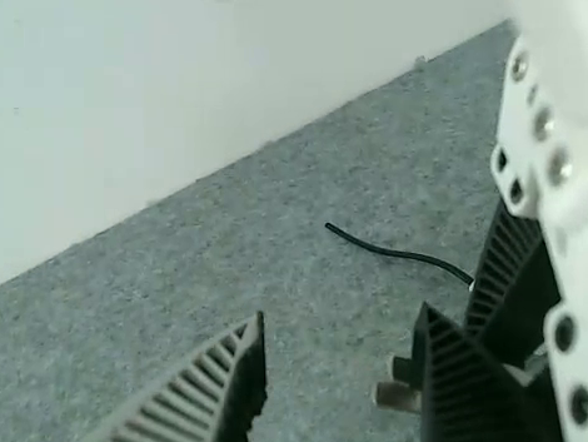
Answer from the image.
Q: How far off is the point at [235, 208] from whoever took this picture? Tell me briefly.
A: I'd say 492mm.
Q: Compare the depth of the point at [178, 229] and the point at [254, 438]; which is closer to the camera? Tell me briefly.
A: That's the point at [254, 438].
Q: How much more distant from the viewpoint is the point at [224, 182] than the point at [43, 357]? Tell me briefly.
A: Around 110mm deeper.
Q: how far the point at [41, 412] from the point at [43, 357]
Tell me briefly.
A: They're about 48mm apart.
Q: Give the depth of the point at [41, 412] relative to the camera. Tell me briefly.
A: Approximately 379mm.
Q: What's the camera's distance to the point at [55, 162]? Tell me briefly.
A: That's 465mm.
Q: How long would a straight line from the point at [55, 162] to the point at [224, 182] be? Tell me briefly.
A: Approximately 141mm.
Q: How far is it from the point at [178, 229] over to the point at [254, 438]? Tell me briefly.
A: roughly 214mm
